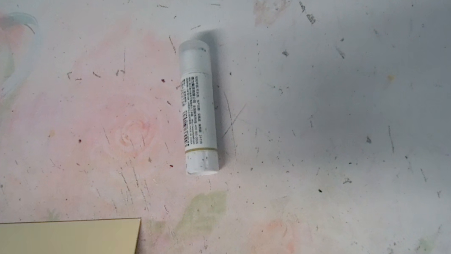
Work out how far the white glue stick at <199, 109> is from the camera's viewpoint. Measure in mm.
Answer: ~216 mm
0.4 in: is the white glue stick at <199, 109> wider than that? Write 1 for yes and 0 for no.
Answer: 1
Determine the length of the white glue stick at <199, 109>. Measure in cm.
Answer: ~10.0 cm
